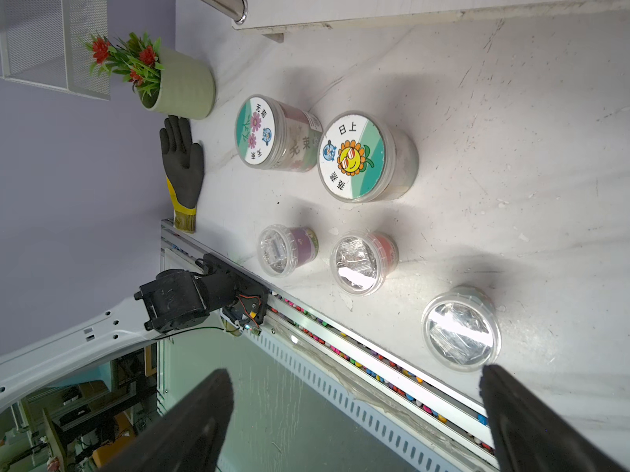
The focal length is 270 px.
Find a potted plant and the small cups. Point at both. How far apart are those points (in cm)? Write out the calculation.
Potted plant: pixel (173, 82), depth ≈ 43.5 cm
Small cups: pixel (355, 262), depth ≈ 30.0 cm
Difference in the image plane ≈ 39.7 cm
Depth difference = 43.5 − 30.0 = 13.5 cm
Distance = √(difference in the image plane² + depth difference²) = √(39.7² + 13.5²) = 41.9 cm
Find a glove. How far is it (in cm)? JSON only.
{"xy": [182, 163], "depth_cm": 55.4}
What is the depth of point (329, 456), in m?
0.444
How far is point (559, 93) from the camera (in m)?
0.237
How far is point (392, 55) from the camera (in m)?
0.315
